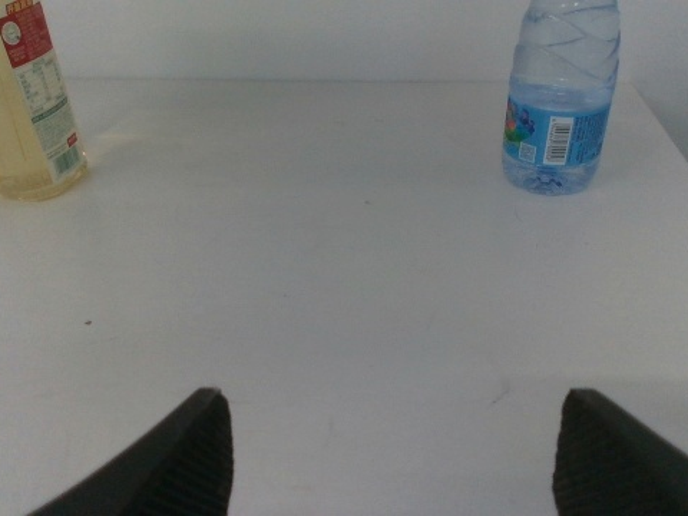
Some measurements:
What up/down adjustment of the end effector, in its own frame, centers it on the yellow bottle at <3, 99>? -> According to the wrist camera, the yellow bottle at <3, 99> sits relative to the claw's center line at 2.3cm up.
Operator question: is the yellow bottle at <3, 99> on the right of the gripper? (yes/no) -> no
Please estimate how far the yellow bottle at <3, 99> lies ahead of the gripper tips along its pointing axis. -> Along the gripper's pointing direction, the yellow bottle at <3, 99> lies ahead of the fingertips by 30.8cm.
